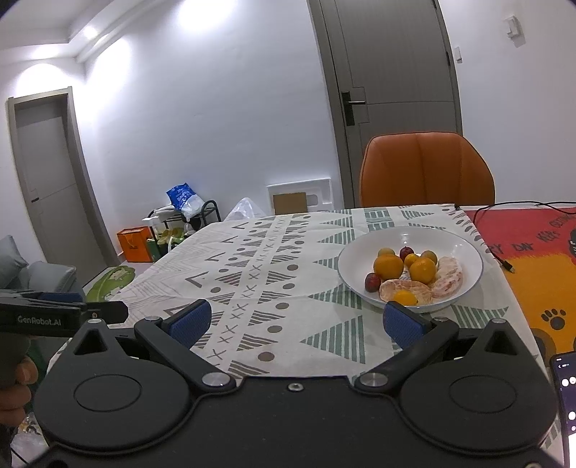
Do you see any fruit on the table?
Yes, there is fruit in a white dish on the table.
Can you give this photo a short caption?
A white dish of fruit sits on a patterned table in a room with white walls and grey doors.
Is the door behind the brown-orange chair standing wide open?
No, it's closed.
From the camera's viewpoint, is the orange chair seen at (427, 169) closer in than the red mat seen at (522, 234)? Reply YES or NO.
NO
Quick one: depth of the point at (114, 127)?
Depth: 2.0 metres.
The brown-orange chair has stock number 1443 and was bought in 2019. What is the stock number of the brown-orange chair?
1443
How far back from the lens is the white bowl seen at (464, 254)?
Around 0.3 metres.
